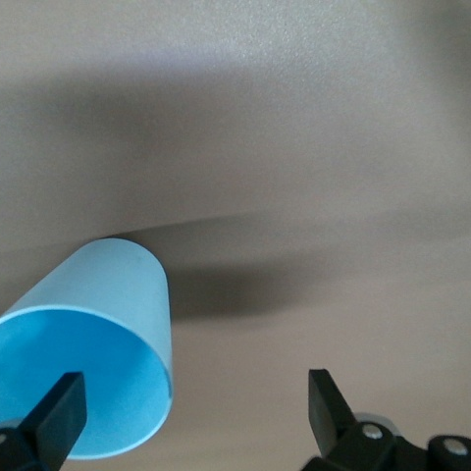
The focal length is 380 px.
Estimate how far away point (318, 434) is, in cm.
13.2
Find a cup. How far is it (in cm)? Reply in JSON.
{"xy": [58, 339], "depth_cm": 19.9}
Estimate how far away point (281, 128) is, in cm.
18.8
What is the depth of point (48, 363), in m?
0.186
